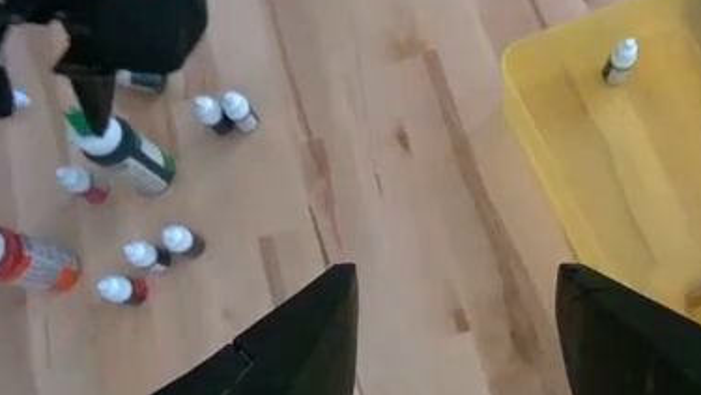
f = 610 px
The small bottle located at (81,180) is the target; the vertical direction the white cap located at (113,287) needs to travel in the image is up.
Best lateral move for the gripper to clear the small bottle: right.
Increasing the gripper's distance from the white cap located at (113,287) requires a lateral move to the right.
